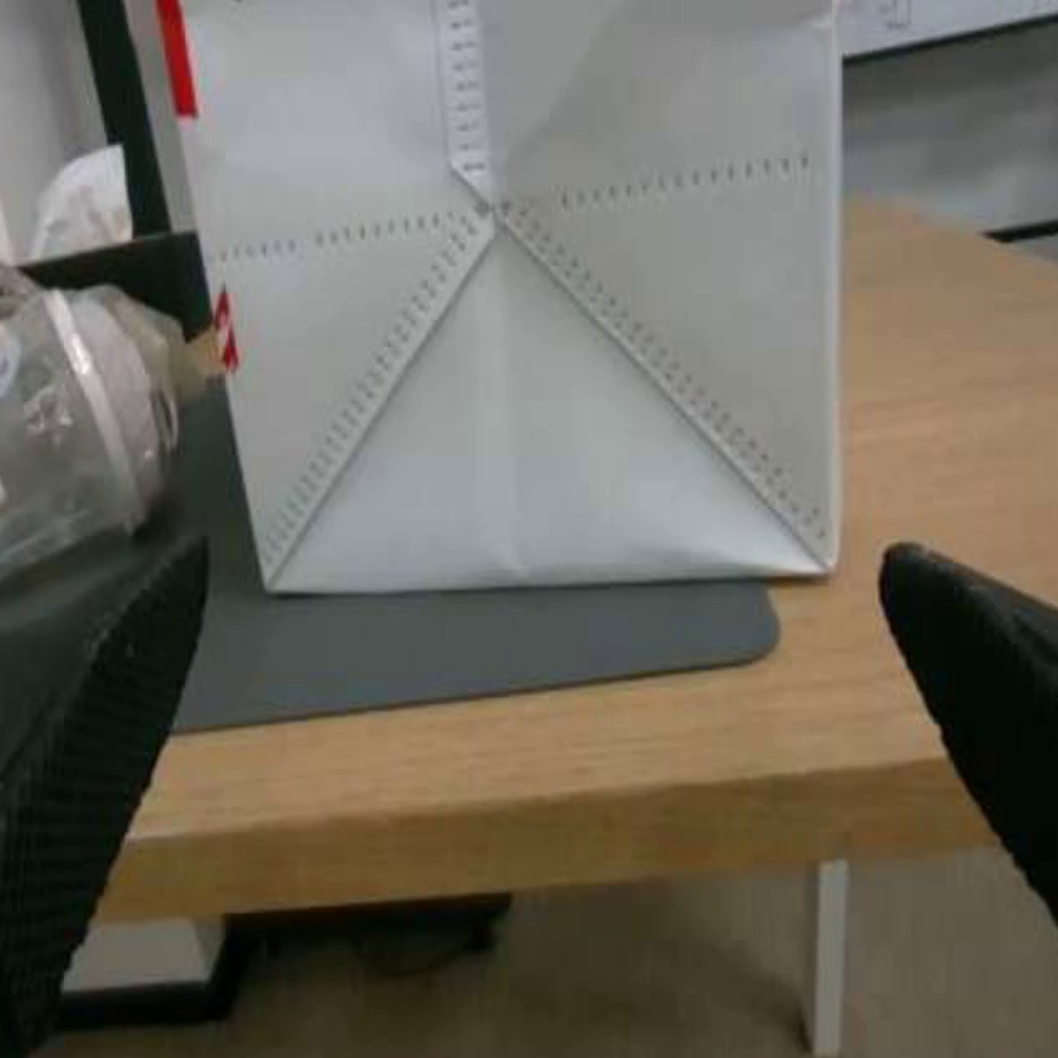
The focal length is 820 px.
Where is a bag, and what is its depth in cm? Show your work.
Location: (516, 157)
Edge pixels: (206, 253), (838, 253)
Apparent size = 838 − 206 = 632 px
True size ≈ 19.0 cm
Depth = focal length × true size / apparent size = 820 × 19.0 / 632 = 24.7 cm
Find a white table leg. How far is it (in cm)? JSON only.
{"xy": [831, 1004], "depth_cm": 94.3}
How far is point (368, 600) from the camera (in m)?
0.281
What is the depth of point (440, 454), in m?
0.264
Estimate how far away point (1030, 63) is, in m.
2.586
